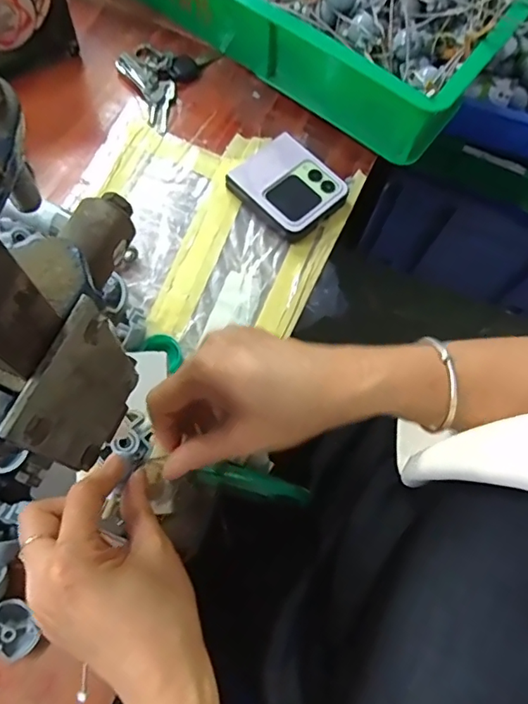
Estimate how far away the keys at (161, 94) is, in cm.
49.6
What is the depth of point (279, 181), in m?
0.442
